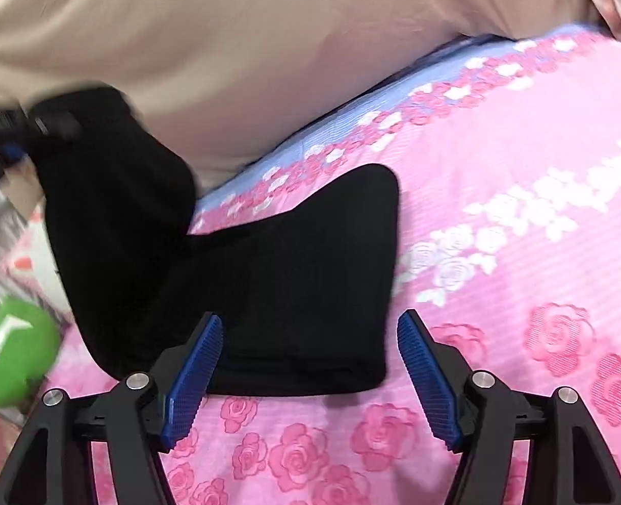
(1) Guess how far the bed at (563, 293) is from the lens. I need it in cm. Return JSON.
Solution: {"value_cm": 12.7}
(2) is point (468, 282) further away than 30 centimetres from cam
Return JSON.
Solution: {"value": false}
